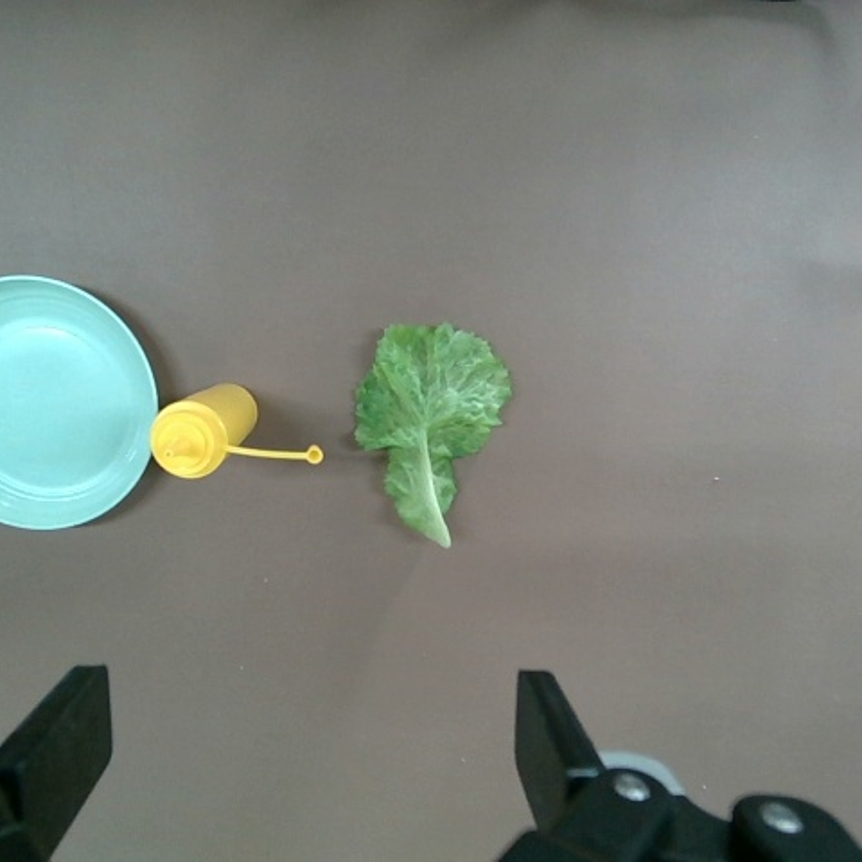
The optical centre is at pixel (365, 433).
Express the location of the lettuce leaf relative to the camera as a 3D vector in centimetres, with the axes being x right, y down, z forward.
(5.4, -3.4, 53.9)

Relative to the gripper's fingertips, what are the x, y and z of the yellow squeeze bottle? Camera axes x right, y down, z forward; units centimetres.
(-8.5, -6.2, 25.0)

